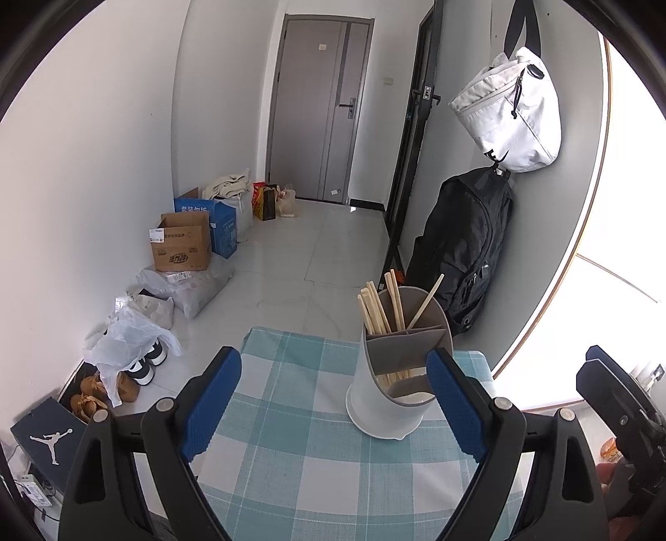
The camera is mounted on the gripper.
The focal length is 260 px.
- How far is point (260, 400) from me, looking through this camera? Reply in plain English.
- About 325 millimetres.
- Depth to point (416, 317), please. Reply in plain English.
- 301 millimetres.
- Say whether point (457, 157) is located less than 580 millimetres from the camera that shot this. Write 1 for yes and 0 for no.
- 0
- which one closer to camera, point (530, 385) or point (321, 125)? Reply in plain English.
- Point (530, 385), it seems.
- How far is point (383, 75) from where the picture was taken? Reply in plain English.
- I'd estimate 1755 millimetres.
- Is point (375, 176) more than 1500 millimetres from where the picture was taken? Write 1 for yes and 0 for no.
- 1
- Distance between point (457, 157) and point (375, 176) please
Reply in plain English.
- It comes to 1646 millimetres.
